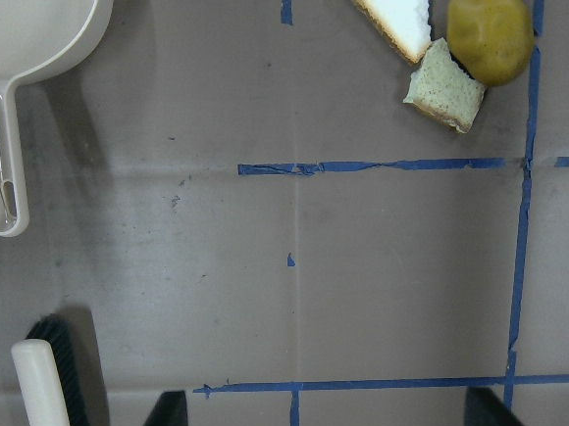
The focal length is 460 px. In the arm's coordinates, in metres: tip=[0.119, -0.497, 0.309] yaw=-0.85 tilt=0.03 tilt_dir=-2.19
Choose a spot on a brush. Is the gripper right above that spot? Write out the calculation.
Brush: pixel (44, 356)
Where the gripper would land: (299, 248)
Gap right in the image: about -0.248 m
Gap up in the image: about -0.091 m
Image right, in the arm's axes = (cos(yaw), sin(yaw)) = (cos(-0.85), sin(-0.85)) = (0.660, -0.751)
Image up, in the arm's axes = (-sin(yaw), cos(yaw)) = (0.751, 0.660)
Move = gap right * image right + gap up * image up = -0.248 * (0.660, -0.751) + (-0.091) * (0.751, 0.660) = (-0.232, 0.126) m
Goal = tip + move = (0.119, -0.497) + (-0.232, 0.126) = (-0.113, -0.371) m
Distance to move = sqrt((-0.232)^2 + 0.126^2) = 0.264 m
Lined up (within 0.02 m)? 0.264 >= 0.02, so no
